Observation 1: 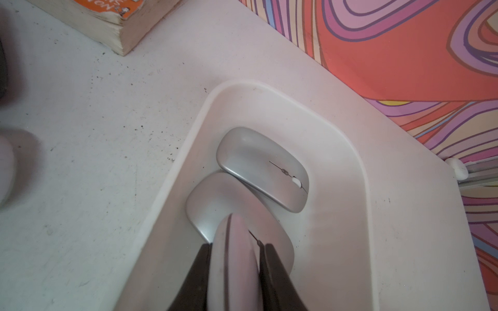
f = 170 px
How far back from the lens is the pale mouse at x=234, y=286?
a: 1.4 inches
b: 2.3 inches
b: 2.3 inches

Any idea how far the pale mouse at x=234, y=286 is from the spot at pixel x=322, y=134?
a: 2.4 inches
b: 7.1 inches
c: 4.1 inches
b: 7.1 inches

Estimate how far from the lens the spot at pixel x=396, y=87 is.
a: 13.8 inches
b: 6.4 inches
a: 13.8 inches

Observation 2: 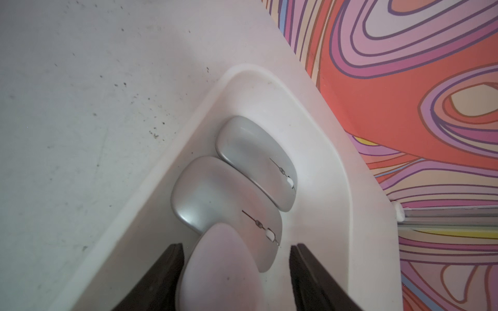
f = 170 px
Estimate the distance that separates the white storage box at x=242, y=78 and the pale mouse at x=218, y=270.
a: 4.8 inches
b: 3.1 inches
a: 4.8 inches

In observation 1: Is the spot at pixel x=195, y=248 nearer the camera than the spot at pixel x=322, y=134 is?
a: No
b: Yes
b: Yes

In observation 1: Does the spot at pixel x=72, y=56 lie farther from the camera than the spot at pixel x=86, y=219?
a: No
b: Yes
b: Yes

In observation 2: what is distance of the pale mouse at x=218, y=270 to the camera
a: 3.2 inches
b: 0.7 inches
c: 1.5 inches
a: 3.2 inches

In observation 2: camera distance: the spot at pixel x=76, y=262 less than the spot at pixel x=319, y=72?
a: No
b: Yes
b: Yes

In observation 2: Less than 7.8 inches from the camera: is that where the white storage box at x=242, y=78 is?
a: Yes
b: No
a: Yes

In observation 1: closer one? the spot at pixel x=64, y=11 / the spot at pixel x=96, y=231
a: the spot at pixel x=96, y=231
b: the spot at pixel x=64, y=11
a: the spot at pixel x=96, y=231

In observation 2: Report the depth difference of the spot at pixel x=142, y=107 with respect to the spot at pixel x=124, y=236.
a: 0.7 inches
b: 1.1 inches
b: 1.1 inches

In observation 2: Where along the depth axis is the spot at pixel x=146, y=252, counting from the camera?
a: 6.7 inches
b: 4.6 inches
b: 4.6 inches

